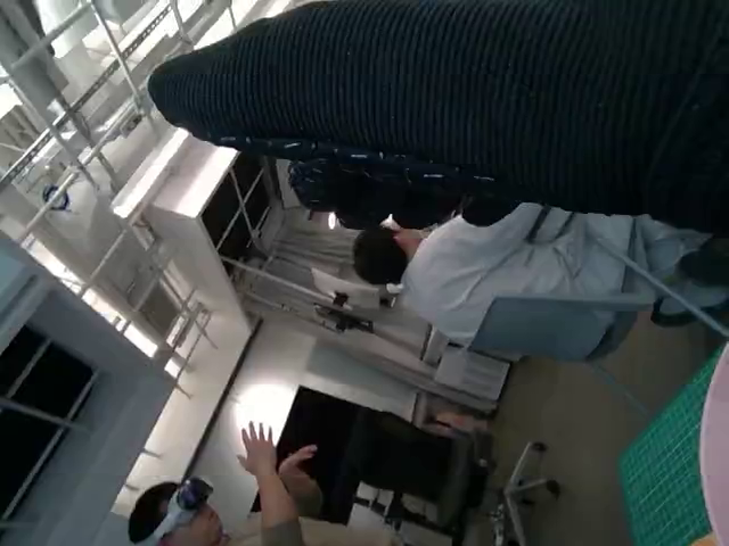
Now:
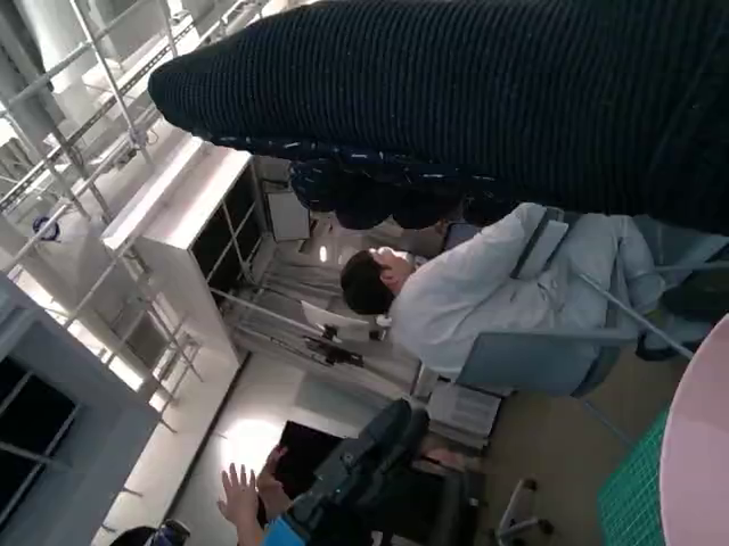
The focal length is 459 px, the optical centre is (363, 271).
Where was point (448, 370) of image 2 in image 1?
[461, 335]
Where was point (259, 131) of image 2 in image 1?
on the gripper
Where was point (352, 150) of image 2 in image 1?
on the gripper
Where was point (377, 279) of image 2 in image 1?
[389, 245]
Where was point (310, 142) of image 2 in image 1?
on the gripper
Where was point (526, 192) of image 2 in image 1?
on the gripper
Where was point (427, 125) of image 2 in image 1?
on the gripper
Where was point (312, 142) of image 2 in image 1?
on the gripper
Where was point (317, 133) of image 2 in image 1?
on the gripper
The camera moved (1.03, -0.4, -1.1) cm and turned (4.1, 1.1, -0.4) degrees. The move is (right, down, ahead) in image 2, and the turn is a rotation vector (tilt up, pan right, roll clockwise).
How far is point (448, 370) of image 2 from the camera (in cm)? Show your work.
Same point in image 1: (461, 335)
Lens distortion: small
Corrected for the turn = (461, 335) rotated by (-4.1, -1.1, 0.4) degrees = (452, 369)
Shift in x = 452 - 448 = 4 px, too small to triangulate
Estimated depth ~ 117.3 cm
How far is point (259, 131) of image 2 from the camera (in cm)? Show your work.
Same point in image 1: it moves with the camera, so can't triangulate
Estimated depth ~ 8.3 cm
